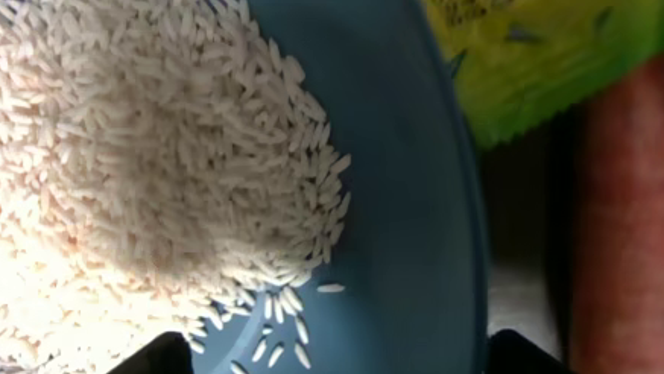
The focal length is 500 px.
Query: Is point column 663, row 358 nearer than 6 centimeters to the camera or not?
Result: No
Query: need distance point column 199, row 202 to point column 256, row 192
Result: ~14 millimeters
